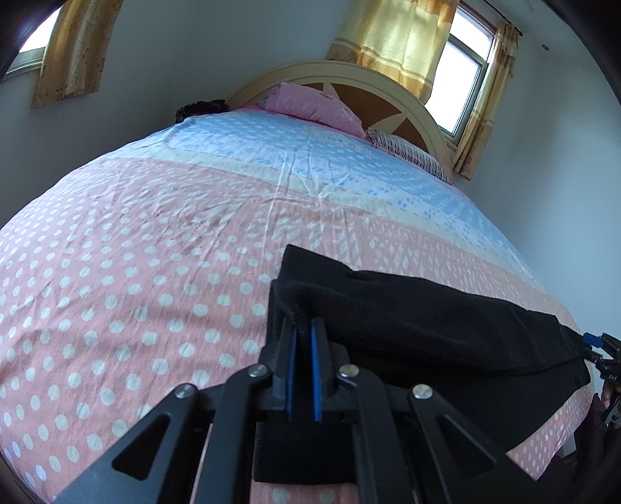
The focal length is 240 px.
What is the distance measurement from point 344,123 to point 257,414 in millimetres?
1427

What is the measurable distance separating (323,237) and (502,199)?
8.159 ft

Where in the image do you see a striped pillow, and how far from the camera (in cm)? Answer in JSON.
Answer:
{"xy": [411, 151], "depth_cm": 136.0}

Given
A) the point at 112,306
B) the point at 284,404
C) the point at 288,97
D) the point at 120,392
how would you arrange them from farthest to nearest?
1. the point at 288,97
2. the point at 112,306
3. the point at 120,392
4. the point at 284,404

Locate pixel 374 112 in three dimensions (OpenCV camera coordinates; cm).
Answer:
(53.4, -114.5, 145.3)

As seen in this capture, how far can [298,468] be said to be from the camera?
0.076 m

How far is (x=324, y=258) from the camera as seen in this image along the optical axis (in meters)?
0.204

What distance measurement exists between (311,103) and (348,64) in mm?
611

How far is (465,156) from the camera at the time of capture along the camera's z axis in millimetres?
1545

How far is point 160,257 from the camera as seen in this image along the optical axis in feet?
0.527

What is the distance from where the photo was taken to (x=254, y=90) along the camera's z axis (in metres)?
1.365

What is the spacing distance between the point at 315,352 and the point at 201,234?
15.7 cm

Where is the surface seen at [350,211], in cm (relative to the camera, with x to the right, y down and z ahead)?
(7.1, -7.9, 34.6)

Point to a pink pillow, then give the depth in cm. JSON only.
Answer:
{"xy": [314, 104], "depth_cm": 111.2}

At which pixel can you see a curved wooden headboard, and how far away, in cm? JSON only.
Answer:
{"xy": [388, 87], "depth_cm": 130.6}

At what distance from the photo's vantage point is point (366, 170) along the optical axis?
0.615 metres

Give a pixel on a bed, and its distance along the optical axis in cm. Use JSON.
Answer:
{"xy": [116, 271], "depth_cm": 13.4}

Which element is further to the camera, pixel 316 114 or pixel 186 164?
pixel 316 114

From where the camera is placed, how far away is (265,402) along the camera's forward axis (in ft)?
0.213

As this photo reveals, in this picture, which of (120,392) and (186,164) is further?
(186,164)

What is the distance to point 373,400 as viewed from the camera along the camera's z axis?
6.0 cm
